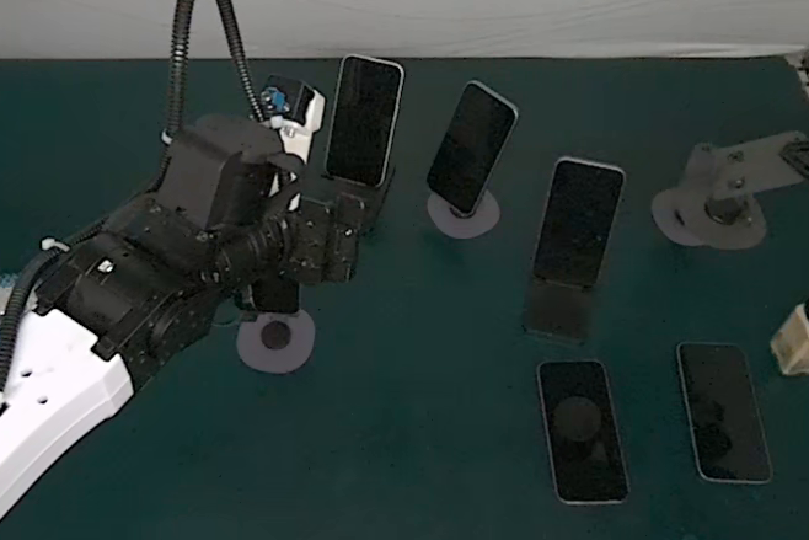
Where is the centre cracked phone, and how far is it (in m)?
(574, 393), 0.939 m
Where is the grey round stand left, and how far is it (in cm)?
(273, 341), 97.8 cm
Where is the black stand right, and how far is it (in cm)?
(546, 314), 101.1 cm
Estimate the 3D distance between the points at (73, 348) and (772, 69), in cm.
109.3
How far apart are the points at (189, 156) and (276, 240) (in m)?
0.12
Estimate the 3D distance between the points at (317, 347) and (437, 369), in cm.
13.0
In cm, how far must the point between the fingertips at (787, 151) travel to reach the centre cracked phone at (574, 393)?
32.8
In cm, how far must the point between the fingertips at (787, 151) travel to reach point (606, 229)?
20.0
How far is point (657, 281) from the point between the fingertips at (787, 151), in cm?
32.7
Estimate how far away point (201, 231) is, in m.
0.54
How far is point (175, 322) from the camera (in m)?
0.51
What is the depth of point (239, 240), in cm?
56.6
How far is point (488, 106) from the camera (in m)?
0.97
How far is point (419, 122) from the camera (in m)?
1.01
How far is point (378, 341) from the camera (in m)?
0.97
